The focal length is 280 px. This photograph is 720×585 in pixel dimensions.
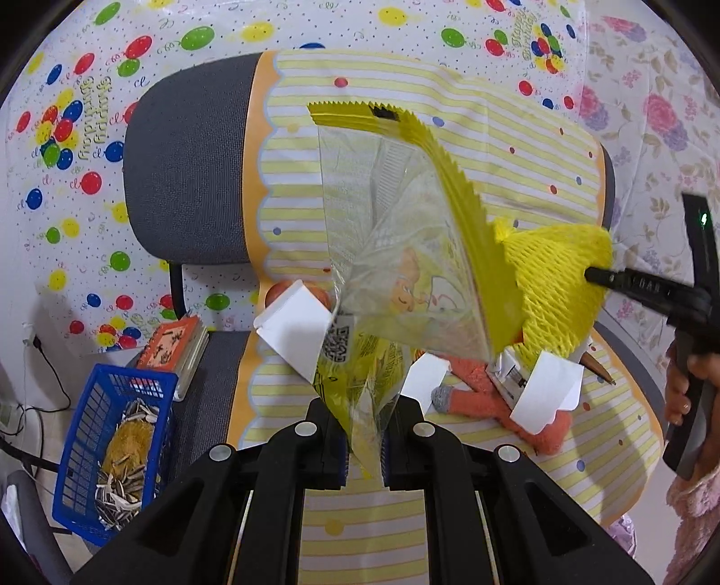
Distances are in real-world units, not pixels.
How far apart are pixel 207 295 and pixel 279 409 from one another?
0.351 m

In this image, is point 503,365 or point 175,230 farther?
point 175,230

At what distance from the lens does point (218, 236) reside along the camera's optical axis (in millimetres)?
290

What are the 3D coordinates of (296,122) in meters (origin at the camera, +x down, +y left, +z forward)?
(-0.198, 0.071, 0.244)

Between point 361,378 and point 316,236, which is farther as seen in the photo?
point 316,236

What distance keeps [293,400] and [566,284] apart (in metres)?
0.300

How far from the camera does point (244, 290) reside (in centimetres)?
51.0

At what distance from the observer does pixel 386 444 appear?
74 mm

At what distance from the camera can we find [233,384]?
27.1 cm

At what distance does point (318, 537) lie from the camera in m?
0.156

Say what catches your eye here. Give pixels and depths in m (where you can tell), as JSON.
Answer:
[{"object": "pencil", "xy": [599, 367]}, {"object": "yellow striped cloth", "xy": [386, 528], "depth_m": 0.164}, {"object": "yellow foam fruit net", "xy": [554, 288]}, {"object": "grey chair", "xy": [189, 171], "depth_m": 0.246}]

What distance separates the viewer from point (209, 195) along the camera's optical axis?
26.3 centimetres

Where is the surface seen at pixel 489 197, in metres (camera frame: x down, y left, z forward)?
(-0.140, -0.164, 0.311)

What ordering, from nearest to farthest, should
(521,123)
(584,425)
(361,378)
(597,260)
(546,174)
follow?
(361,378) < (597,260) < (584,425) < (521,123) < (546,174)

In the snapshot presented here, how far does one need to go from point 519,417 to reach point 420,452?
188mm

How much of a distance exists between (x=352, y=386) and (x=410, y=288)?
31 mm

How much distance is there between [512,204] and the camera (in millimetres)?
323

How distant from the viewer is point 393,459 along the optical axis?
67 millimetres
